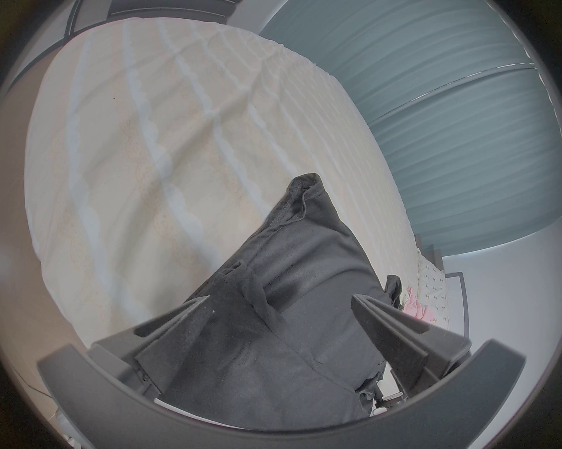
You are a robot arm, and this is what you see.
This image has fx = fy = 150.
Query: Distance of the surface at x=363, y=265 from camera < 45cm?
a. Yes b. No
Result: a
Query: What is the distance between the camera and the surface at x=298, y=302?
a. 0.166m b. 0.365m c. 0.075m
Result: a
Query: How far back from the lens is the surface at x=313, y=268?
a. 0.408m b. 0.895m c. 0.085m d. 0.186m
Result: d
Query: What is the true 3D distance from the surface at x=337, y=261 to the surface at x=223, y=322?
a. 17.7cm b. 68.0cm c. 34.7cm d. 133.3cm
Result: a
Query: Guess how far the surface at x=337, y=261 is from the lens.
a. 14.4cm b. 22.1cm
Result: b
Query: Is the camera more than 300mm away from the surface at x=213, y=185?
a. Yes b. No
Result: b
